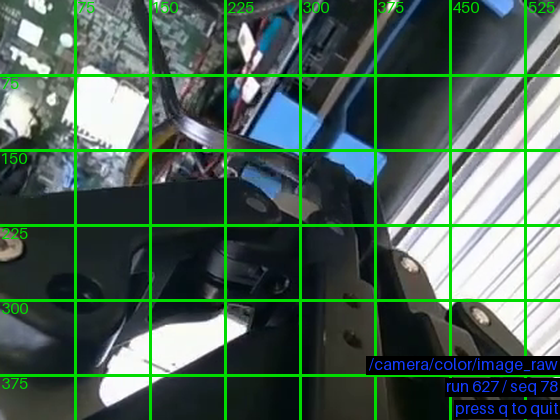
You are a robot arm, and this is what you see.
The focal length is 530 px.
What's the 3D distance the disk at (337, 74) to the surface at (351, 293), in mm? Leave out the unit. 120
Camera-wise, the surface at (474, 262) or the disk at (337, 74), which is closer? disk at (337, 74)
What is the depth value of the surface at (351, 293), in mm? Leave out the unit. 95
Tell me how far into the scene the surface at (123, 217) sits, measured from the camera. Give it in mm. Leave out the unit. 91
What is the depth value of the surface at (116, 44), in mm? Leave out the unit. 332
